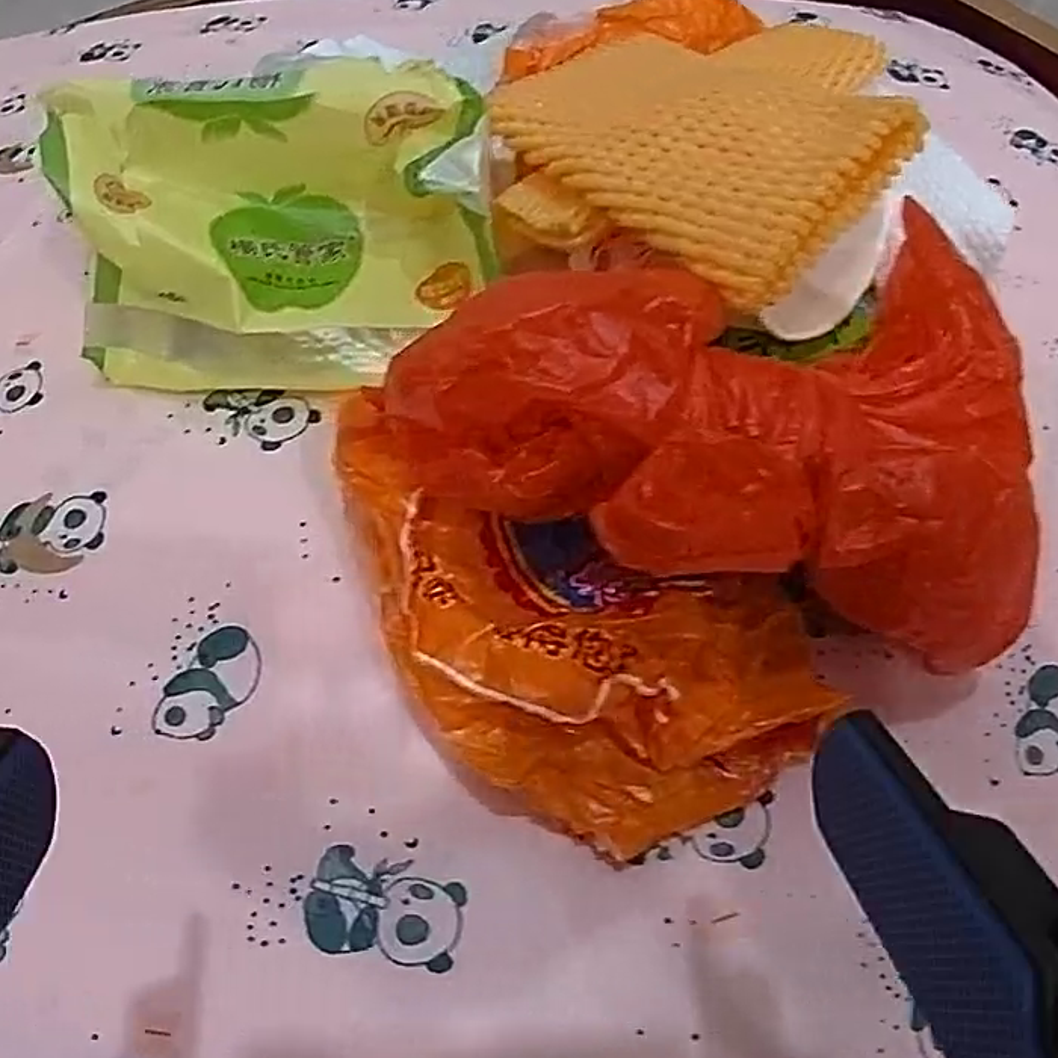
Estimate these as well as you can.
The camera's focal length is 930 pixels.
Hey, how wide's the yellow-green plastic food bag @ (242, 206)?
~7.4 cm.
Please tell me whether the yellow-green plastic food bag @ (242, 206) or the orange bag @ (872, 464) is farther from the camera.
The yellow-green plastic food bag.
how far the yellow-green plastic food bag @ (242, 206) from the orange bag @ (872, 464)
~18.6 cm.
